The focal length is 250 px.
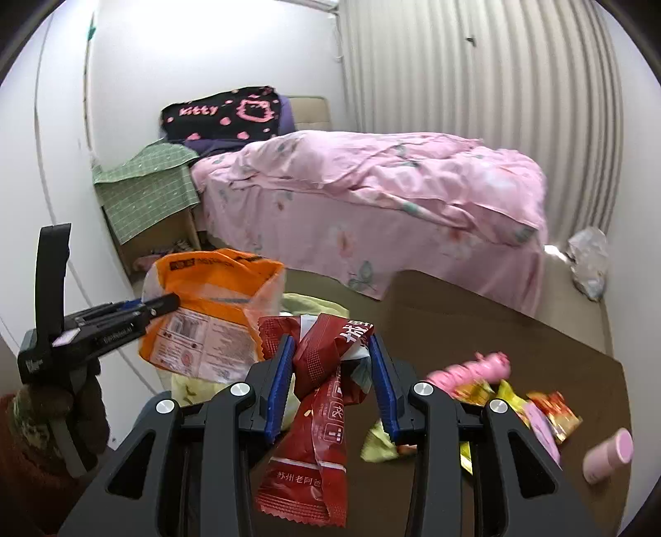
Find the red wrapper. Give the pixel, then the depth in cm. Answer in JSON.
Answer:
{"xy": [321, 396], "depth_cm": 10.4}

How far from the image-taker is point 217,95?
146.9cm

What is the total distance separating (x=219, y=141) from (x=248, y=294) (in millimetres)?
1811

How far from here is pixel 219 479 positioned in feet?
0.134

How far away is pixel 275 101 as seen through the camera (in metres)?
1.770

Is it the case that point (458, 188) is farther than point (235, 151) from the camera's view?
No

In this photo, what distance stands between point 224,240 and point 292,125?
49.00 inches

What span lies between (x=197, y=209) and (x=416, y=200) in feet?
5.000

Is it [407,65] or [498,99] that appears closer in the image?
[498,99]

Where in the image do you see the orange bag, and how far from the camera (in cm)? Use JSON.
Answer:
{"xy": [215, 313], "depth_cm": 22.3}

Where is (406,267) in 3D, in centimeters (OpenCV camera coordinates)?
(17.7, -2.6, 58.6)

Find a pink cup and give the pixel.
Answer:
(607, 455)

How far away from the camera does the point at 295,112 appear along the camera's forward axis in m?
1.946

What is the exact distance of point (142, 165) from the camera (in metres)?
1.077

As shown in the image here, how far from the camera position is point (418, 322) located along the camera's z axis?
35.3cm

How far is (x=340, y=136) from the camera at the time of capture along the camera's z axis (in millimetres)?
656

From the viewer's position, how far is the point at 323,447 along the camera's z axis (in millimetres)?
90

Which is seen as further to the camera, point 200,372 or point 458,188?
point 458,188

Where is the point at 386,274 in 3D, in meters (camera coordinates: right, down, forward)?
(0.141, -0.008, 0.642)

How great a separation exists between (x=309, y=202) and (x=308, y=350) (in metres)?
0.686
